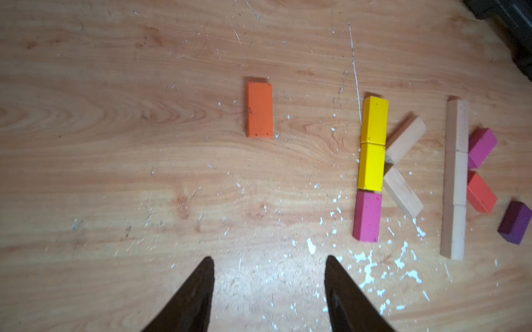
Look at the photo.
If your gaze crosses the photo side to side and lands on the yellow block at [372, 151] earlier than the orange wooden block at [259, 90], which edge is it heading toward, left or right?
left
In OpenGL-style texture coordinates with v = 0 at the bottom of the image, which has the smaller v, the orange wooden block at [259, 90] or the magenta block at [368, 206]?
the magenta block
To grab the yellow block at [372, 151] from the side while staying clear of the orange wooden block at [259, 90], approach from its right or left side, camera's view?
right
